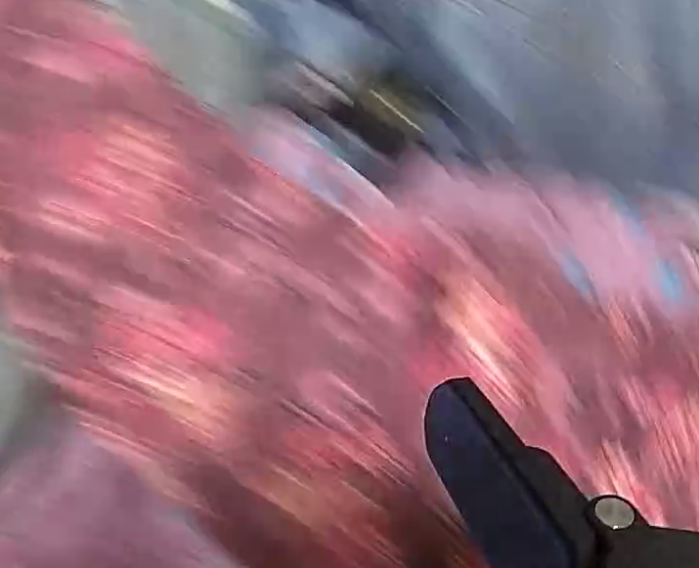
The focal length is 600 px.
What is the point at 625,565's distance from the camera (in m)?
0.07

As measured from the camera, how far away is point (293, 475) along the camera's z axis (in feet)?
0.65

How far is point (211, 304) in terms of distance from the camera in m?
0.23

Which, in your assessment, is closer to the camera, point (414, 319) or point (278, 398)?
point (278, 398)

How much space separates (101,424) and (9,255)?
6.7cm

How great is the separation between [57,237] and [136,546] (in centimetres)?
11.2

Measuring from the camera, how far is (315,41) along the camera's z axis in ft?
1.13

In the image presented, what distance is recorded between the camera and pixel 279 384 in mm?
216

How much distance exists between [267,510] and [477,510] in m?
0.10

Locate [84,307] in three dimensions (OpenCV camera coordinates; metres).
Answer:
(-0.088, 0.009, 0.189)

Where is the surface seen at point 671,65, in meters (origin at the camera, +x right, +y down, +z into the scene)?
(0.208, -0.120, 0.316)

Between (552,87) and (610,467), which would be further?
(552,87)

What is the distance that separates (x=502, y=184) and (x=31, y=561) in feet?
1.06

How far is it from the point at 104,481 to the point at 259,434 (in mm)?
56

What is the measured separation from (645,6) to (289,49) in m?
0.23

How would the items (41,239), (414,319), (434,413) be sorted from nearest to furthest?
(434,413), (41,239), (414,319)

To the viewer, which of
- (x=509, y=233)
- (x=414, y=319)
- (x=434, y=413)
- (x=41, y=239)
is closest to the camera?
(x=434, y=413)

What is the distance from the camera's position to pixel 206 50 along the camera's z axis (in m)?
0.29

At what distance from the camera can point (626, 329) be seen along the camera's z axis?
285mm

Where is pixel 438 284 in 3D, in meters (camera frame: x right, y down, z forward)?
(0.038, 0.001, 0.253)

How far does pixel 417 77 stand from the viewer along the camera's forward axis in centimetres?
35.5

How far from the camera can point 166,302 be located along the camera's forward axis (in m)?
0.22
